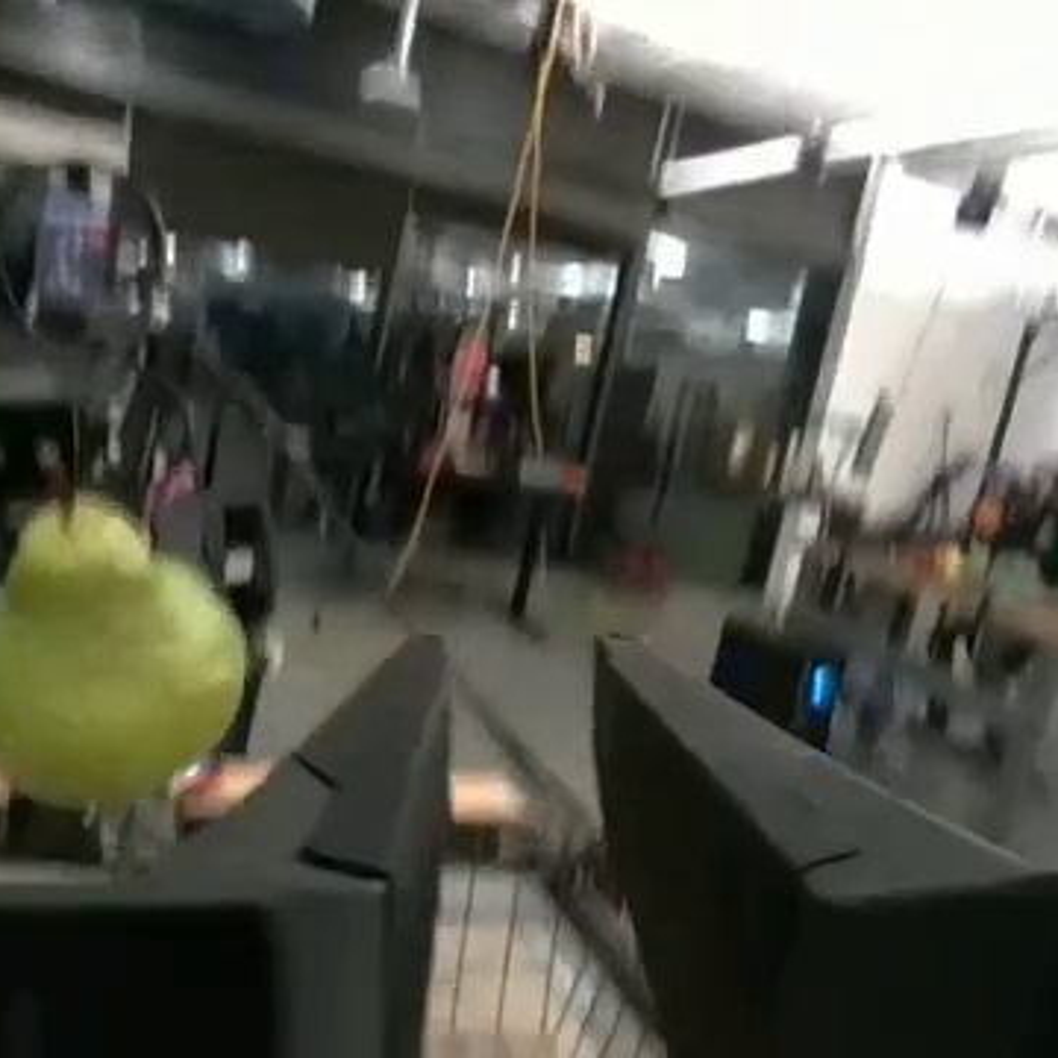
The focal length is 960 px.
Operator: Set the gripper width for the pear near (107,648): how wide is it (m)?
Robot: around 0.070 meters
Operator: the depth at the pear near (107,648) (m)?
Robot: around 0.251 meters
